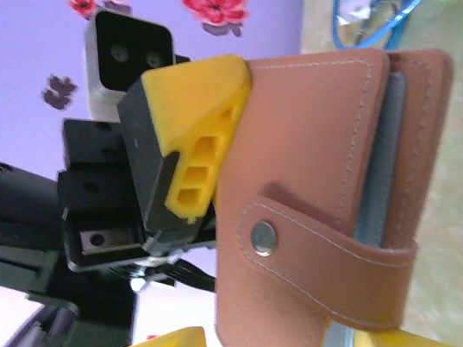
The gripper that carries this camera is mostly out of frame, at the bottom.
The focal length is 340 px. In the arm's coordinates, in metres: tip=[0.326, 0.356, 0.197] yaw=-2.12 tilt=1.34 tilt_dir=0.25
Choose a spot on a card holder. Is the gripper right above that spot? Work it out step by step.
Card holder: pixel (322, 173)
Where the gripper would land: (300, 338)
Error right in the image ≈ 0.022 m
Error up in the image ≈ 0.040 m
Image right, in the arm's axes = (cos(yaw), sin(yaw)) = (cos(-2.12), sin(-2.12)) = (-0.522, -0.853)
Image up, in the arm's axes = (-sin(yaw), cos(yaw)) = (0.853, -0.522)
Move = error right × image right + error up × image up = 0.022 × (-0.522, -0.853) + 0.040 × (0.853, -0.522) = (0.023, -0.040) m
Target = tip + move = (0.326, 0.356) + (0.023, -0.040) = (0.349, 0.316) m
Distance to move = √(0.023² + (-0.040)²) = 0.046 m
Lined up (within 0.02 m)? 0.046 ≥ 0.02, so no
